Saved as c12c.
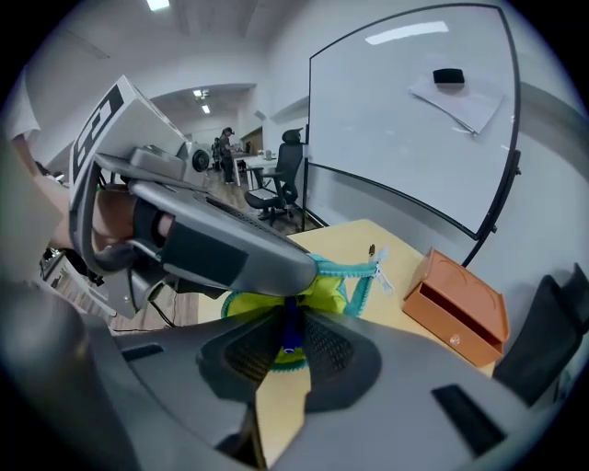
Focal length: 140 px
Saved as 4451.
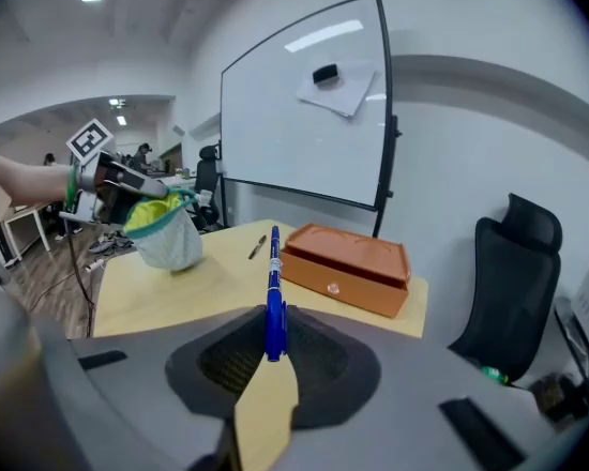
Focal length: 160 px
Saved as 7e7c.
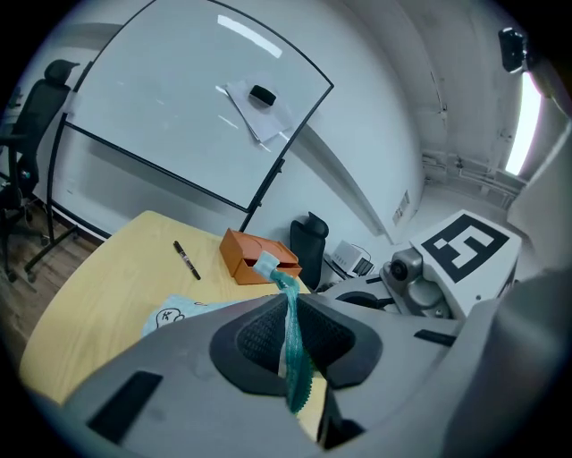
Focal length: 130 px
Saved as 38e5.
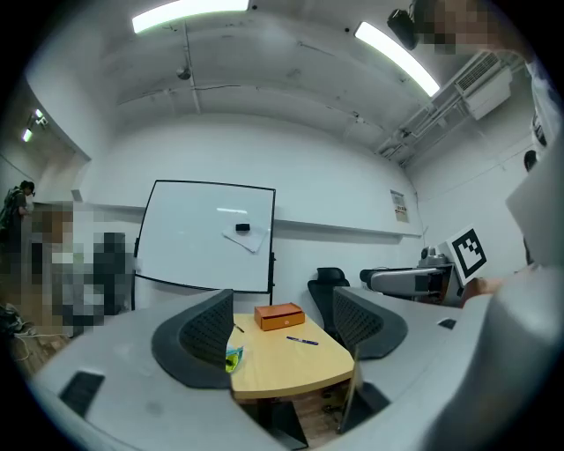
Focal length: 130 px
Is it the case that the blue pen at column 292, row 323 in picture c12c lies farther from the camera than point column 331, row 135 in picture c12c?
no
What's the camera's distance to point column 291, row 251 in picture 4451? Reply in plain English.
The camera sees point column 291, row 251 in picture 4451 at a depth of 33.9 centimetres.
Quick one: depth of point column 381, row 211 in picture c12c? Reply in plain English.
Looking through the camera, point column 381, row 211 in picture c12c is about 90.1 centimetres away.
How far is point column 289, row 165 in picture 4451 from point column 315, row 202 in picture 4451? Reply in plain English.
Measured in 3D, the distance from point column 289, row 165 in picture 4451 to point column 315, row 202 in picture 4451 is 36.9 centimetres.
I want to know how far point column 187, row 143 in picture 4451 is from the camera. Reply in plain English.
From where the picture was taken, point column 187, row 143 in picture 4451 is about 204.4 centimetres away.
